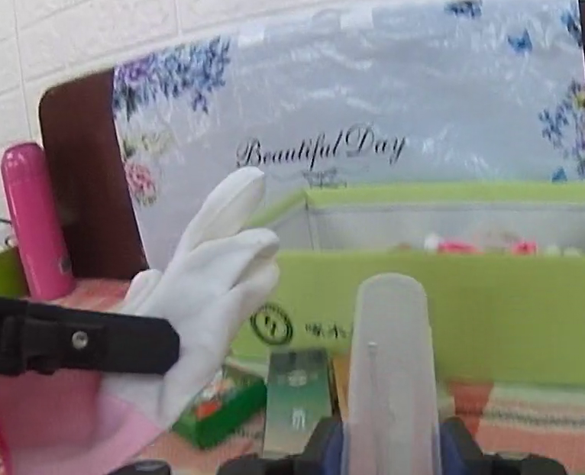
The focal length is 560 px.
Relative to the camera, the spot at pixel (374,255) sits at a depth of 0.338 meters.
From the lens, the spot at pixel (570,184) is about 0.407 meters away.
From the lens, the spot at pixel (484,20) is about 0.413 meters away.
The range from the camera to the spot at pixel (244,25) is 0.541 meters.
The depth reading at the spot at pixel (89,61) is 0.652 meters.
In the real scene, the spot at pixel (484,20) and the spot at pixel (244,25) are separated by 0.239 meters, point to point.
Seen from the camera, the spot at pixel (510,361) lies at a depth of 0.320 meters.
